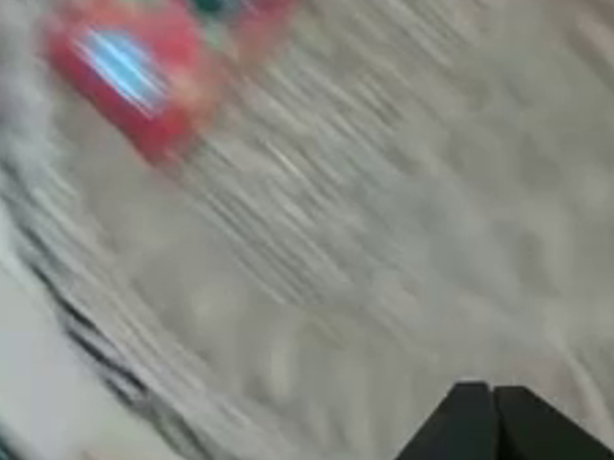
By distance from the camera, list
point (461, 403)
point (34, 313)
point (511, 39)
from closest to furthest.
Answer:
point (461, 403)
point (511, 39)
point (34, 313)

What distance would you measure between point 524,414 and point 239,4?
23.4 centimetres

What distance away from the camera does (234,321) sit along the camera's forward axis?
0.299m

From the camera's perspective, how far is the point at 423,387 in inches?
10.82

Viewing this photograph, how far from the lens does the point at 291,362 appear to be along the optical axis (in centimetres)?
29.1

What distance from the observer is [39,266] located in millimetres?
327

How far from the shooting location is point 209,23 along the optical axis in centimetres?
30.4

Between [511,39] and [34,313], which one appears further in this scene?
[34,313]

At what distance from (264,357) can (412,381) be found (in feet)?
0.165

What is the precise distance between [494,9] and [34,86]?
165 mm

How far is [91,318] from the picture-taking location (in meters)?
0.317

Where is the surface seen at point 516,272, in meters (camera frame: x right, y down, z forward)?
(0.064, 0.013, 0.267)

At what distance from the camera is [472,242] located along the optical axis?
272 millimetres

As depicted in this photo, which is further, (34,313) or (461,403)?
(34,313)

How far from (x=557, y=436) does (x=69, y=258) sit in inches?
10.13

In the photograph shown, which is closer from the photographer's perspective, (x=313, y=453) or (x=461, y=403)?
(x=461, y=403)

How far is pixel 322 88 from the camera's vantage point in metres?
0.292

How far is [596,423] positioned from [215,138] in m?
0.153

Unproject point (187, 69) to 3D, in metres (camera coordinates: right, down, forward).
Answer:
(-0.039, -0.053, 0.305)

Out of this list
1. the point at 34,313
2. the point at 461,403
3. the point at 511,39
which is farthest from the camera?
the point at 34,313

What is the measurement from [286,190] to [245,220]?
0.017 metres

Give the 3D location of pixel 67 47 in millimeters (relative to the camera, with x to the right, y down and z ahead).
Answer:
(-82, -63, 323)

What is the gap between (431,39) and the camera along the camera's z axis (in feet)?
0.919
